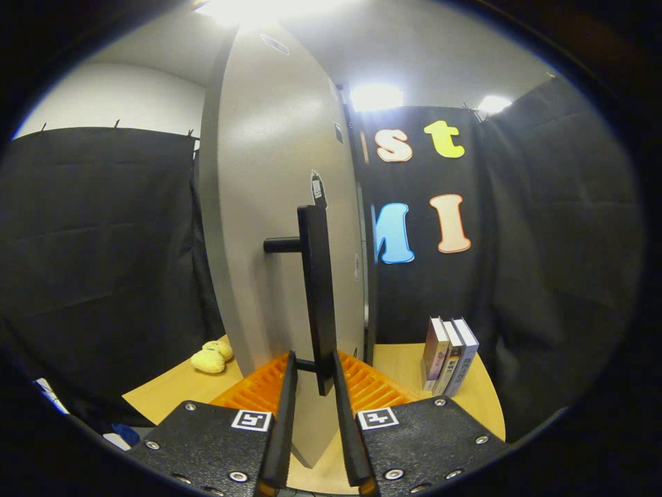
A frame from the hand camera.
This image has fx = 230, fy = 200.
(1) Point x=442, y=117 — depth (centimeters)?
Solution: Maybe 91.6 cm.
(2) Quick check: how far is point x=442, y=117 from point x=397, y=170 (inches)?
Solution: Just about 19.4 in.
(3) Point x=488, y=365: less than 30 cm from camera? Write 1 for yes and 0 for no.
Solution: 0
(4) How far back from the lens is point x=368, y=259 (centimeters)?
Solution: 44.7 cm or so.
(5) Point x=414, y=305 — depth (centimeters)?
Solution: Roughly 96.6 cm from the viewpoint.
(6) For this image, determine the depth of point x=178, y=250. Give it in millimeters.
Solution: Looks like 1048 mm.
